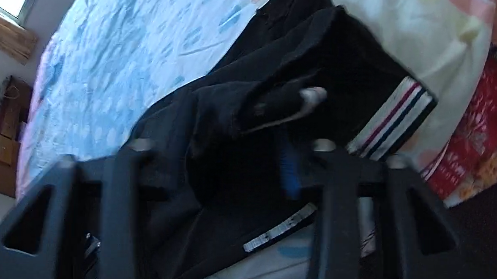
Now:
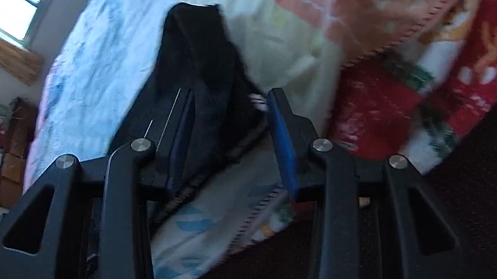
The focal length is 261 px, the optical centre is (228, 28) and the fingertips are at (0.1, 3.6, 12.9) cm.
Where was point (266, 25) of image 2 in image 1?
[411, 3]
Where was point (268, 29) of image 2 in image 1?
[416, 7]
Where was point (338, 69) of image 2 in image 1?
[486, 55]
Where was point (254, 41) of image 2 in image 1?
[392, 20]
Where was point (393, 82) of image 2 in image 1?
out of view
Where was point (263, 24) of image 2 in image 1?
[407, 1]
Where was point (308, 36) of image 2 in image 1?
[458, 19]
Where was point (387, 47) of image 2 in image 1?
out of view
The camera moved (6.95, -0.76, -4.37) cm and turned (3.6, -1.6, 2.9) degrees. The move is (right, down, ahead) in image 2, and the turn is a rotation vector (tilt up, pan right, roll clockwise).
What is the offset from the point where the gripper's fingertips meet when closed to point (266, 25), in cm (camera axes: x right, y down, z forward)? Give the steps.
Same point in image 1: (411, 3)
Lens distortion: too large to triangulate
Depth by eye ≈ 14.3 cm
Right of the camera = (x - centre x) · depth / focal length = (266 - 228) · 14.3 / 261 = 2.1 cm
Down from the camera = (y - centre y) · depth / focal length = (25 - 28) · 14.3 / 261 = -0.2 cm
Offset = (right, down, depth) - fingertips = (2.1, -0.2, 14.3) - (0.1, 3.6, 12.9) = (2.0, -3.8, 1.4) cm
Would closing now pinch that exact spot? no
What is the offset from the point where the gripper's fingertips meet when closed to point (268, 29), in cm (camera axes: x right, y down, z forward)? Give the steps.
Same point in image 1: (416, 7)
Lens distortion: too large to triangulate
Depth by eye ≈ 14.1 cm
Right of the camera = (x - centre x) · depth / focal length = (268 - 228) · 14.1 / 261 = 2.2 cm
Down from the camera = (y - centre y) · depth / focal length = (29 - 28) · 14.1 / 261 = 0.1 cm
Offset = (right, down, depth) - fingertips = (2.2, 0.1, 14.1) - (0.1, 3.6, 12.9) = (2.1, -3.5, 1.2) cm
Would closing now pinch that exact spot? no
